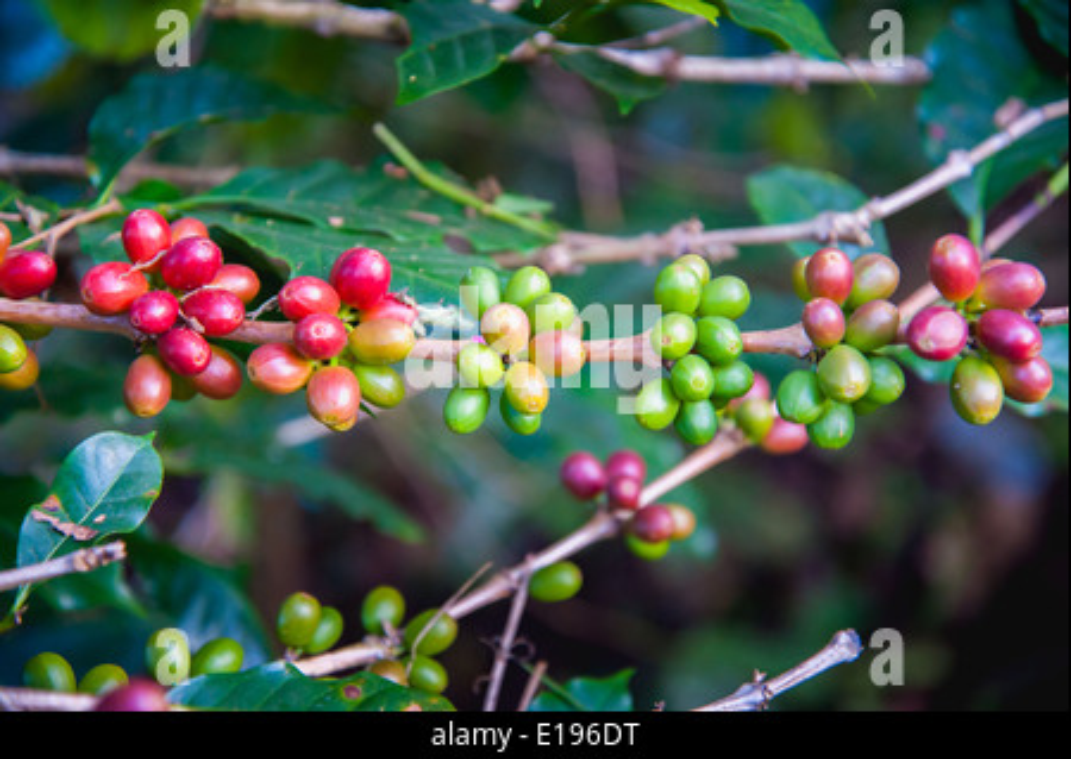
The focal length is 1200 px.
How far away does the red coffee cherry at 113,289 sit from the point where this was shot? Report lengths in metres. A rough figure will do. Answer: about 0.25 metres
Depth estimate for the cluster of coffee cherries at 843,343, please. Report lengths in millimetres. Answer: about 267 millimetres
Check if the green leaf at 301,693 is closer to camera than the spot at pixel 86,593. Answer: yes
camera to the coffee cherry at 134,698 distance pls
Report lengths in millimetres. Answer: about 223 millimetres
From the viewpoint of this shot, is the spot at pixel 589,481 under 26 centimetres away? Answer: no
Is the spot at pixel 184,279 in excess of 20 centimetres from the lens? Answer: yes
